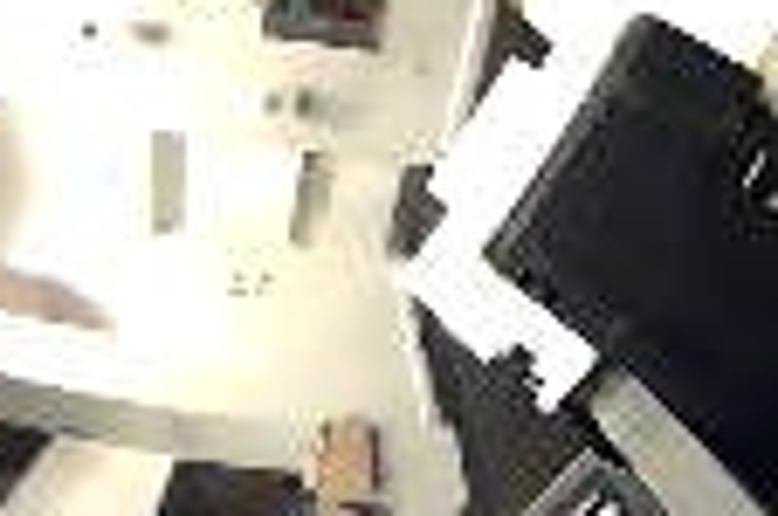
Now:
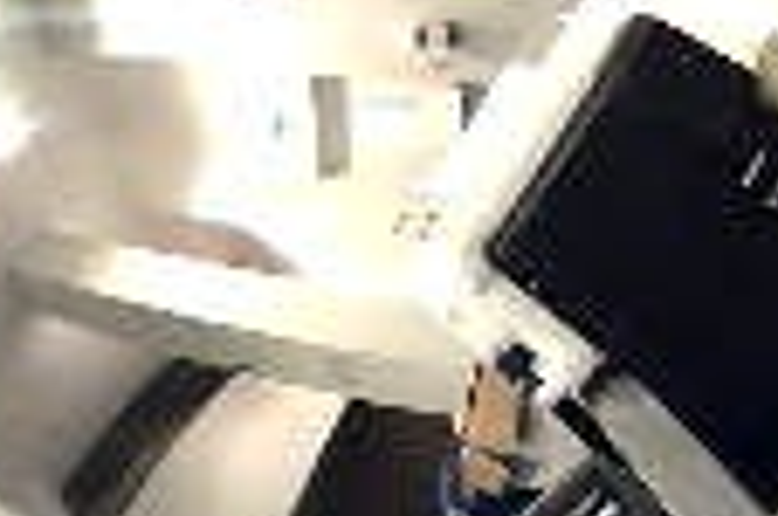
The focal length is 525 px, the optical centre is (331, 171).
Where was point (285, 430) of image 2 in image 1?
[120, 488]
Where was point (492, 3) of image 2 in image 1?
[343, 74]
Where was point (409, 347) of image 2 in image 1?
[250, 404]
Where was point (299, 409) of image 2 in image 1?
[131, 469]
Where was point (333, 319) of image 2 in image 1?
[171, 379]
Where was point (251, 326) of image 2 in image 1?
[81, 387]
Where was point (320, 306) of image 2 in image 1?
[157, 364]
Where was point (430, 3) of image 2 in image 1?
[283, 68]
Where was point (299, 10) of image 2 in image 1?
[149, 62]
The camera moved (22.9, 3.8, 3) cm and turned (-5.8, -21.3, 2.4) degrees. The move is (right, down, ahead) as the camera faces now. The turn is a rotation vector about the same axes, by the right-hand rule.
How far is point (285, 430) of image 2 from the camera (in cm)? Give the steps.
Match in image 1: (120, 488)
Lens distortion: too large to triangulate
Estimated depth ≈ 393.5 cm
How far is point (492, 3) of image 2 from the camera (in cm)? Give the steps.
Match in image 1: (343, 74)
Lens distortion: too large to triangulate
Estimated depth ≈ 259.4 cm
